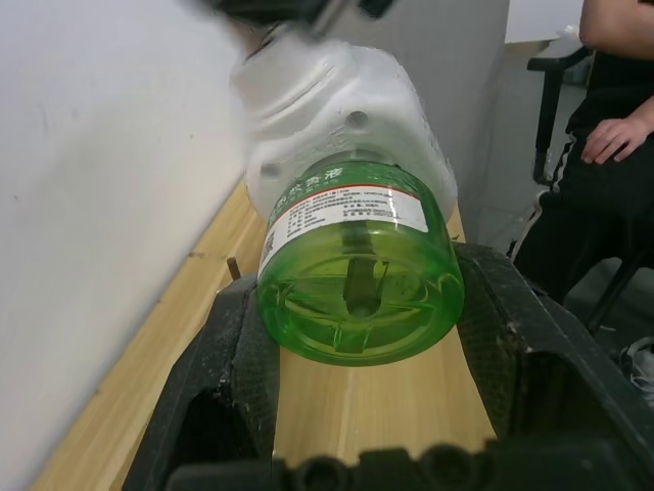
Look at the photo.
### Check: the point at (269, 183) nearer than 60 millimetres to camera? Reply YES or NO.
NO

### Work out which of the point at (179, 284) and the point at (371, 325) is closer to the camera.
point at (371, 325)

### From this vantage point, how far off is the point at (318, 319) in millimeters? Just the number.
86

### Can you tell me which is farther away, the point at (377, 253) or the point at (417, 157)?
point at (417, 157)

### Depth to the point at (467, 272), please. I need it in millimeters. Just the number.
83

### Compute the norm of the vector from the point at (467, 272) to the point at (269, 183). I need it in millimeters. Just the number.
55

